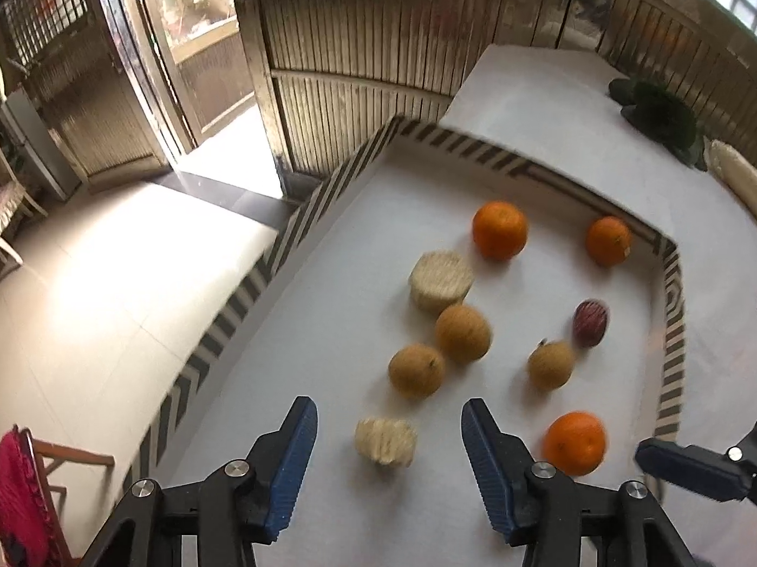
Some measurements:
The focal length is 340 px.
will need to grip the pale ridged chunk, how wide is it Approx. 2.5 cm
What's the depth to the pale ridged chunk? Approx. 12.7 cm
